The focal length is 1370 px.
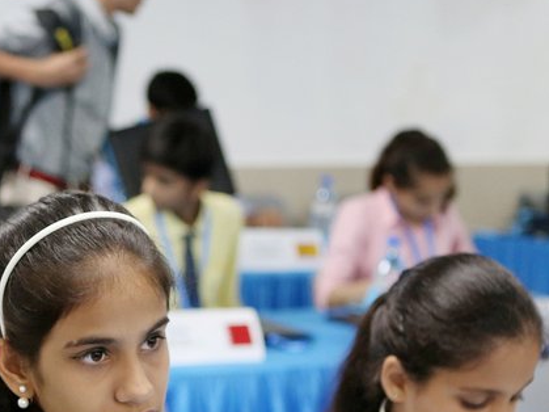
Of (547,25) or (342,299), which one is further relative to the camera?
(547,25)

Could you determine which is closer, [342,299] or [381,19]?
[342,299]

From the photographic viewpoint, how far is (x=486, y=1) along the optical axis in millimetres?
8178

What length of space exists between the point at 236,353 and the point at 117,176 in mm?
1571

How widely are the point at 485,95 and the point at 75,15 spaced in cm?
425

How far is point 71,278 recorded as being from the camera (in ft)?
4.26

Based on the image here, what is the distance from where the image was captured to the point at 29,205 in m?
1.38

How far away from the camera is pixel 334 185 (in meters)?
7.76

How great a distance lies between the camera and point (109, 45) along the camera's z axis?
455 centimetres

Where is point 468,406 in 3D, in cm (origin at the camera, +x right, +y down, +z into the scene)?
(25, 26, 179)

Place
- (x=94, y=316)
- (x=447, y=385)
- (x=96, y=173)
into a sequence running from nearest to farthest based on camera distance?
(x=94, y=316) < (x=447, y=385) < (x=96, y=173)

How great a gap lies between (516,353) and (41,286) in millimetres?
739

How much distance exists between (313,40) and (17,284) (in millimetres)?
6525

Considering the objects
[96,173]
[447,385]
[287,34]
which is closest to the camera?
[447,385]

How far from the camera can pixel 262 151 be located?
7.68 metres

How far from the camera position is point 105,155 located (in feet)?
18.0

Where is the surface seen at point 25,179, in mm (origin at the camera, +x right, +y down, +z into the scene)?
(-799, -87, 4355)

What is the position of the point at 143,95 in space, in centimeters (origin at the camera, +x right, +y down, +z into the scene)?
(-69, -59, 722)

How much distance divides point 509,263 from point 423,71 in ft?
4.32

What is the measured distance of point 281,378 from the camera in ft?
12.0

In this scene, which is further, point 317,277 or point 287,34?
point 287,34

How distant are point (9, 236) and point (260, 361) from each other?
2408 millimetres

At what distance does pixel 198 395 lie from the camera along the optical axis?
11.6 ft
